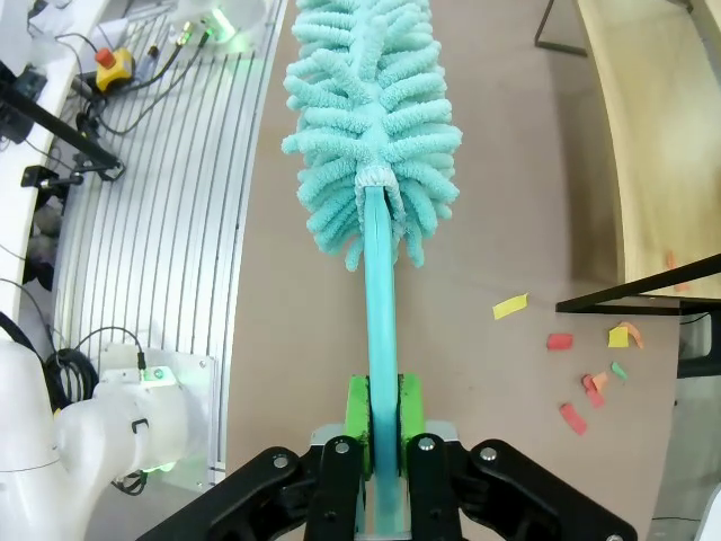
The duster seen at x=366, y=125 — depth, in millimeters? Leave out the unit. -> 135
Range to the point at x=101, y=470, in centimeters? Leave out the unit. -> 37.2
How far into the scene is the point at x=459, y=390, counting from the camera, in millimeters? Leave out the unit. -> 444
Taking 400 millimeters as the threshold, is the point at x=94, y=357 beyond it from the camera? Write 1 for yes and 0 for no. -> 1
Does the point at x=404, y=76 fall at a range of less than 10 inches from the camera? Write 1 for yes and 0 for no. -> 1
